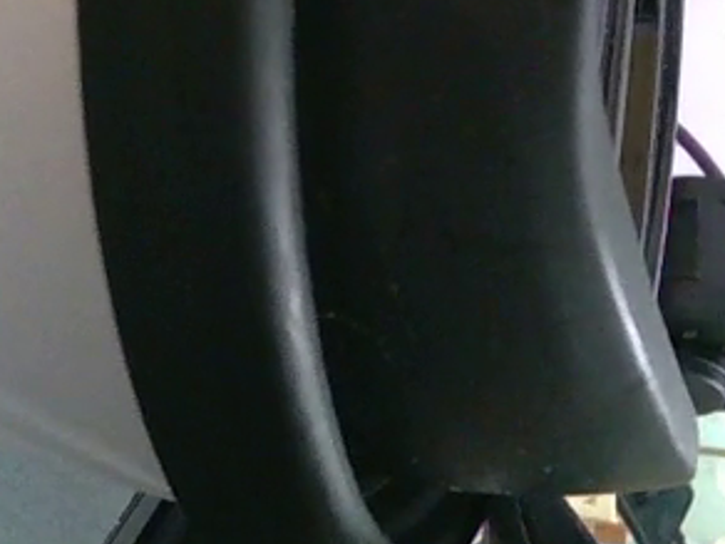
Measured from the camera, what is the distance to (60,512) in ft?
0.69

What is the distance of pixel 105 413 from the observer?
0.207 ft

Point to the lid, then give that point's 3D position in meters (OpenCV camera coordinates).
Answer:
[425,31], at (0.003, -0.012, 0.047)

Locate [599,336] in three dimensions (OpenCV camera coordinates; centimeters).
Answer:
(1.3, 0.4, 5.4)

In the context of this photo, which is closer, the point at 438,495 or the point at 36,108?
the point at 36,108

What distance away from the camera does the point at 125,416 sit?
2.47 inches

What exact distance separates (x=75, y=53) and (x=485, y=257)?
0.02 meters

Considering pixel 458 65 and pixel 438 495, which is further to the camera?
pixel 438 495

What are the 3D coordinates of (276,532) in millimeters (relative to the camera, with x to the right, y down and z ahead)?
(-5, 16, 61)

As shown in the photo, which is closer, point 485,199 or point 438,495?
point 485,199

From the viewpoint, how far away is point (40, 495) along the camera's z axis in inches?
8.07

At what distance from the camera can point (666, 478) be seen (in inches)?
2.57

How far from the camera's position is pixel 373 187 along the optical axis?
51mm

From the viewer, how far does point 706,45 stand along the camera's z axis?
0.59 meters

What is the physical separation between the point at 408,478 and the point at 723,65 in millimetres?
597

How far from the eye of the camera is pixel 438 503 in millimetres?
74

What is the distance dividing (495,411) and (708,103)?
2.025ft
